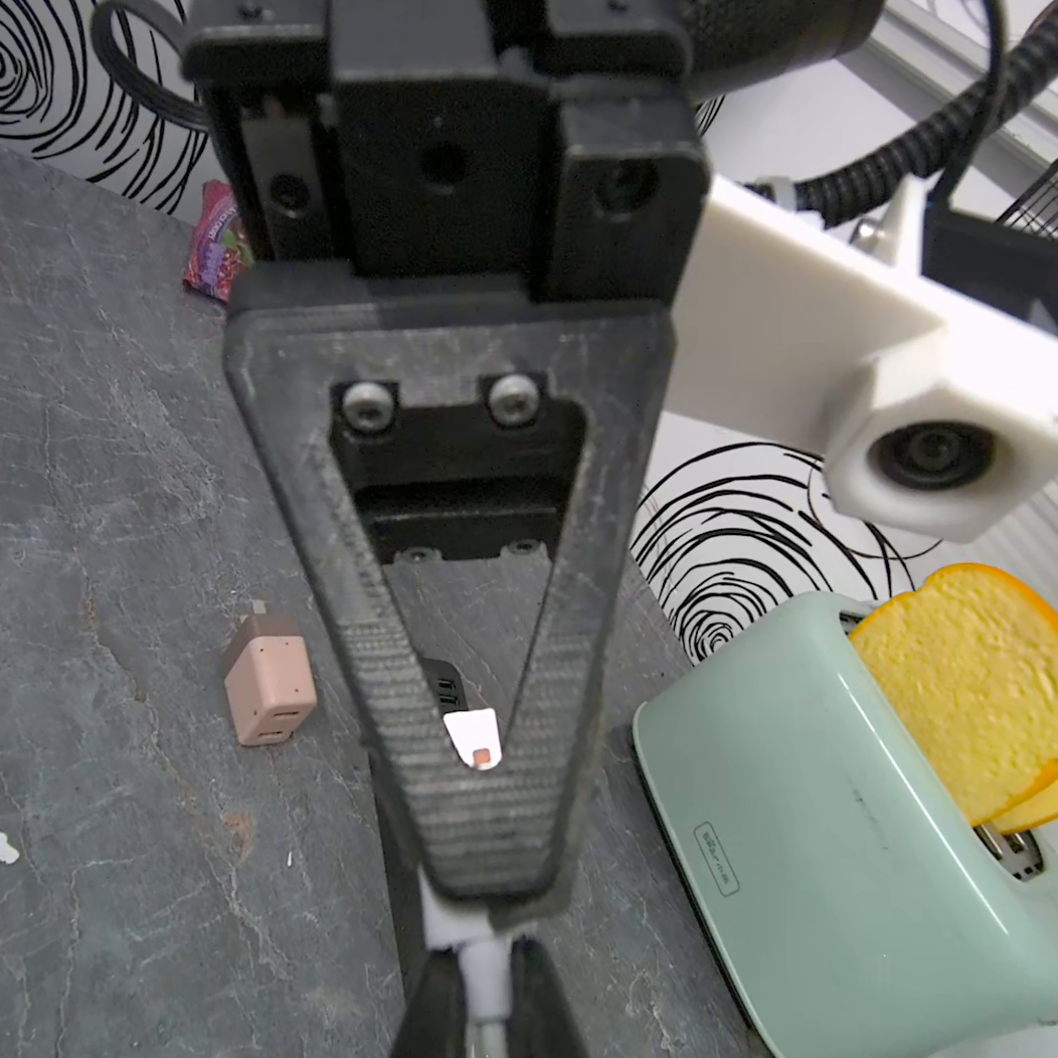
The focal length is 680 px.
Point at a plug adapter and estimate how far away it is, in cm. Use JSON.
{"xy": [269, 687], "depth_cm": 29.6}
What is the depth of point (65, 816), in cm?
25.6
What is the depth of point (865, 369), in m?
0.119
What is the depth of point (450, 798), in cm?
8.6
